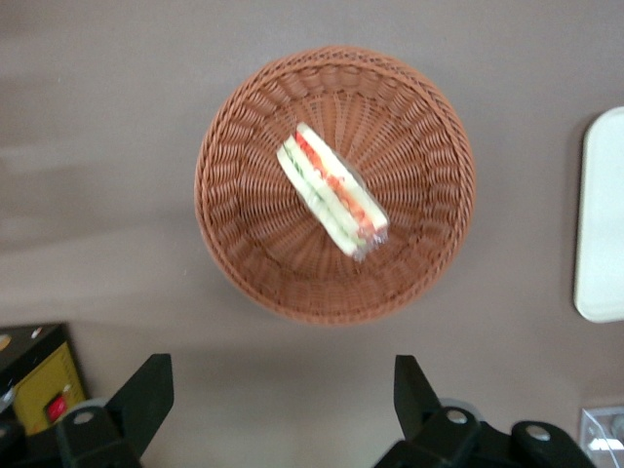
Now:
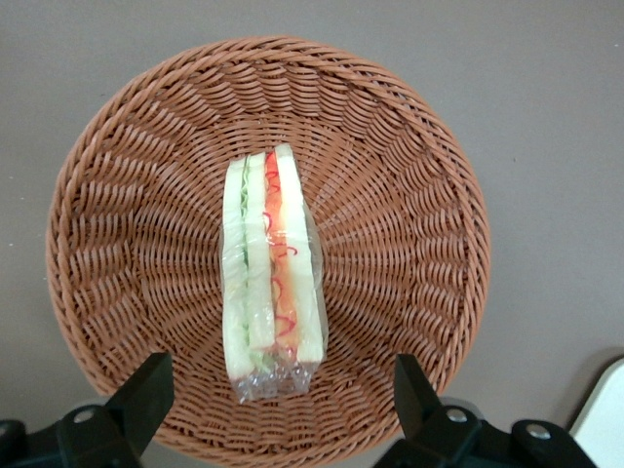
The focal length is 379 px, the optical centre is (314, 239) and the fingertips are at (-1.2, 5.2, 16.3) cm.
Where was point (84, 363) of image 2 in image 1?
[249, 292]
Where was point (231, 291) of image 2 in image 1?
[323, 216]
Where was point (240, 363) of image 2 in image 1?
[349, 245]
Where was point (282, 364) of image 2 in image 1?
[369, 234]
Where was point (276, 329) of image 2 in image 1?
[356, 221]
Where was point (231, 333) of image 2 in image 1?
[336, 235]
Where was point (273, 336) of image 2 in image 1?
[357, 224]
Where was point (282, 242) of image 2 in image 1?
[333, 178]
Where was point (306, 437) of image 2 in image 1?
[409, 279]
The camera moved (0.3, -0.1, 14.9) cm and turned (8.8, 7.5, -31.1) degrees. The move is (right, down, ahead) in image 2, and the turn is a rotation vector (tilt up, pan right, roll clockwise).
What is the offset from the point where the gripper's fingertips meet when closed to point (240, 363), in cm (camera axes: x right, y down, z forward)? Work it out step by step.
Match in image 1: (349, 245)
Lens distortion: small
With the camera's turn undone = (349, 245) rotated by (-8.8, -7.5, 31.1) degrees = (278, 305)
Disparity in y = 305 - 363 = -58 px
Pixels from centre = 305 - 239 = 66 px
Depth = (focal length * move down - pixels from centre * move ahead) / disparity = (379 * (-0.1) - 66 * 14.9) / (-58) = (-37.9 - 983.4) / (-58) = -1021.3 / (-58) = 17.6 cm
Right of the camera = (x - centre x) * depth / focal length = (240 - 314) * 17.6 / 379 = -3.4 cm
Down from the camera = (y - centre y) * depth / focal length = (363 - 239) * 17.6 / 379 = 5.8 cm
From the fingertips = (right, down, depth) - fingertips = (-3.4, 5.8, 17.6) - (-1.2, 5.2, 16.3) = (-2.2, 0.6, 1.3) cm
Would closing now pinch that exact spot? maybe
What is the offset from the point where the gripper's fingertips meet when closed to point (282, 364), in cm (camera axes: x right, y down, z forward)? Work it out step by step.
Match in image 1: (369, 234)
Lens distortion: small
With the camera's turn undone = (369, 234) rotated by (-8.8, -7.5, 31.1) degrees = (301, 306)
Disparity in y = 306 - 364 = -58 px
Pixels from centre = 306 - 239 = 67 px
Depth = (focal length * move down - pixels from centre * move ahead) / disparity = (379 * (-0.1) - 67 * 14.9) / (-58) = (-37.9 - 998.3) / (-58) = -1036.2 / (-58) = 17.9 cm
Right of the camera = (x - centre x) * depth / focal length = (282 - 314) * 17.9 / 379 = -1.5 cm
Down from the camera = (y - centre y) * depth / focal length = (364 - 239) * 17.9 / 379 = 5.9 cm
From the fingertips = (right, down, depth) - fingertips = (-1.5, 5.9, 17.9) - (-1.2, 5.2, 16.3) = (-0.3, 0.7, 1.6) cm
Would closing now pinch that exact spot? maybe
